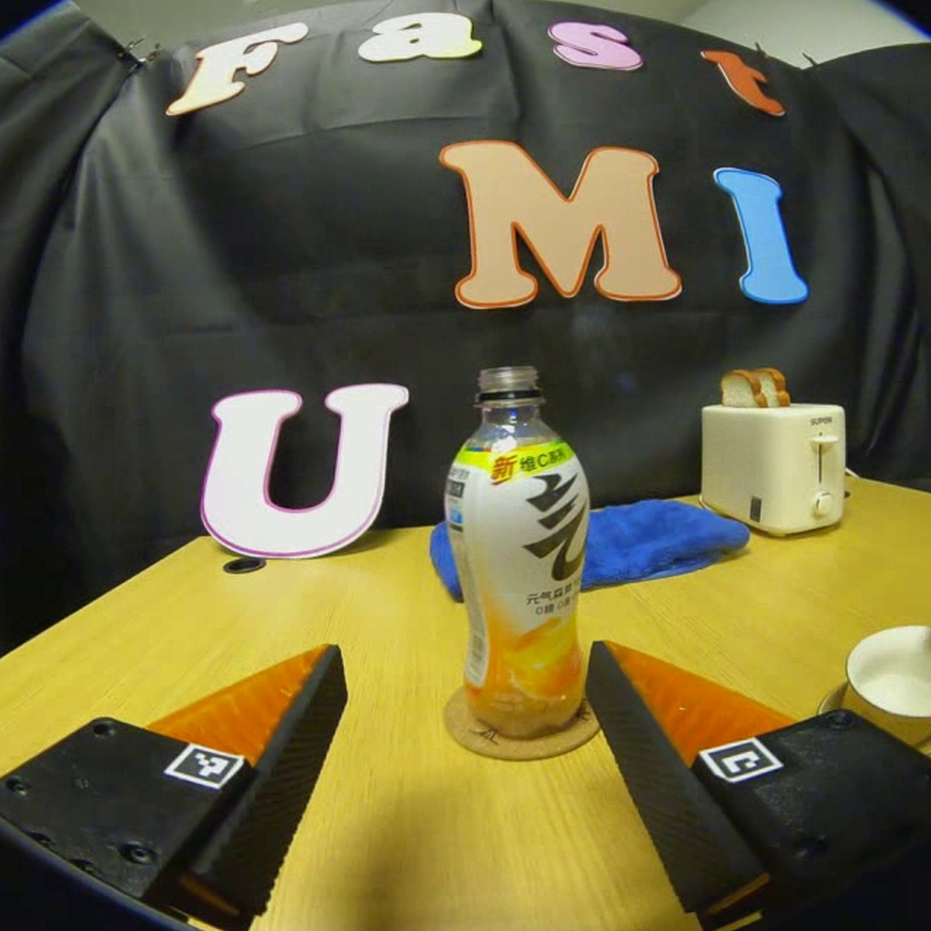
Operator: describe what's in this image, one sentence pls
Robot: A two-jawed gripper points at an open drink bottle on a round coaster on a wooden table, with a blue cloth, a toaster holding bread and a cup around it, and big colorful letters on a black backdrop behind.
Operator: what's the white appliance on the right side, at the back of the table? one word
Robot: Toaster
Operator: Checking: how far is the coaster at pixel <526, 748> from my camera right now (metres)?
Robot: Roughly 0.189 meters
